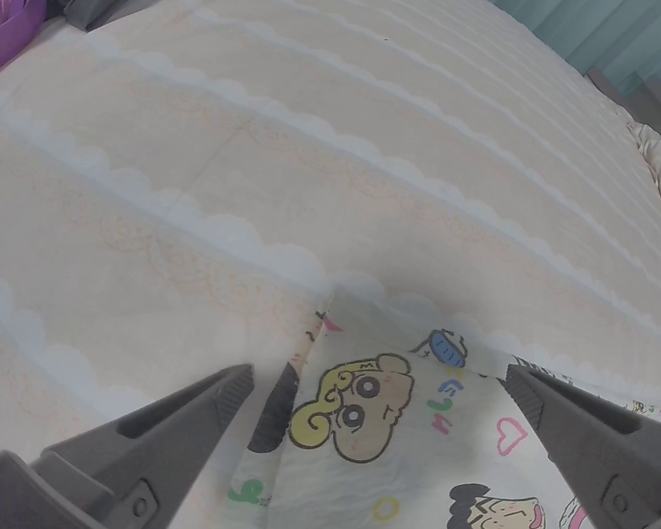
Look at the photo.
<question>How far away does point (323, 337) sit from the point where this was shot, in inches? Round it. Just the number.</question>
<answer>4</answer>
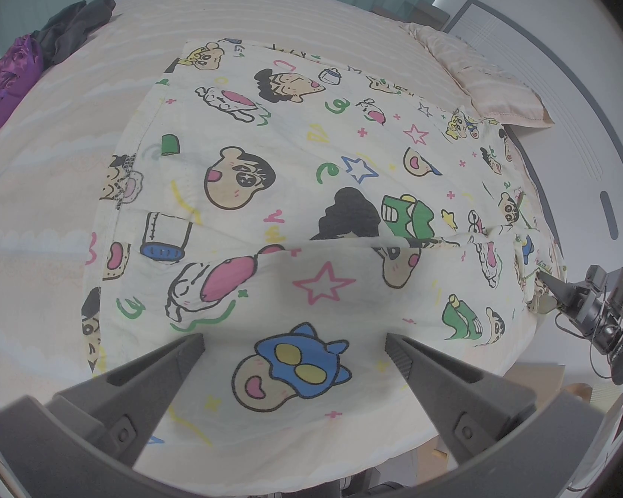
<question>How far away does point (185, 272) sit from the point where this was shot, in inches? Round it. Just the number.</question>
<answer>3</answer>
